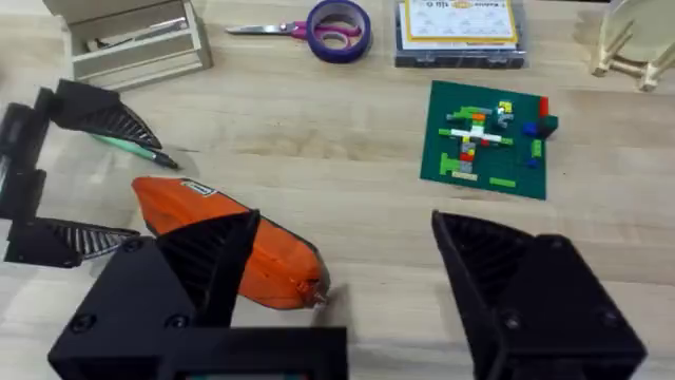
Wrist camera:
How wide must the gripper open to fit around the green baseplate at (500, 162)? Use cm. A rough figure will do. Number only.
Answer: 15
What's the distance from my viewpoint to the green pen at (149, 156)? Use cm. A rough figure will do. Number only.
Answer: 52
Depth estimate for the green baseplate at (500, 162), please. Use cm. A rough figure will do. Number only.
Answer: 51
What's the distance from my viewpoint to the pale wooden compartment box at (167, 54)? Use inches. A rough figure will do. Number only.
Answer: 23
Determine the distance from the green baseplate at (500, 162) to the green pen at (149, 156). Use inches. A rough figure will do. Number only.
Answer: 18
